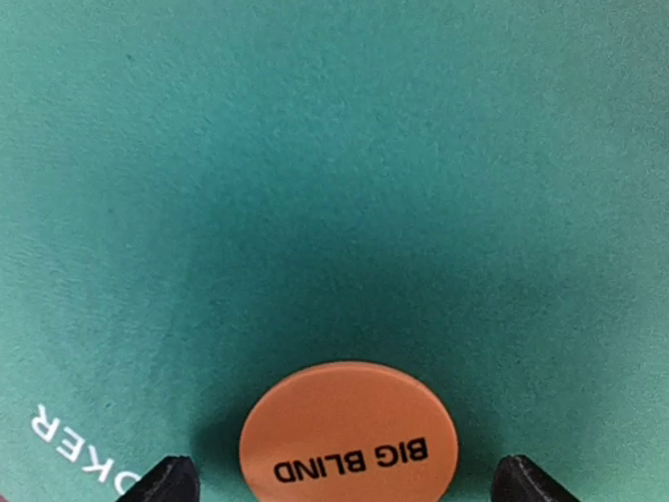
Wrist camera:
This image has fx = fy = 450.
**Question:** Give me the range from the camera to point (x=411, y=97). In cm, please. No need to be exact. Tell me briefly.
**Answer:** 8 cm.

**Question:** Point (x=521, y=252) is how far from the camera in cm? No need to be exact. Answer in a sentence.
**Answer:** It's 9 cm away.

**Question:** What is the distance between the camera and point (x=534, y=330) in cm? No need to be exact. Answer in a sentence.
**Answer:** It's 9 cm away.

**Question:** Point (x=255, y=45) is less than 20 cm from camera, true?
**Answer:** yes

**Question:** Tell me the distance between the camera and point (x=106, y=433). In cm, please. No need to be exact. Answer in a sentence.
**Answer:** The camera is 10 cm from point (x=106, y=433).

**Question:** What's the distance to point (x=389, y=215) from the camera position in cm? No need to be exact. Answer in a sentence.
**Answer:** I'd say 9 cm.

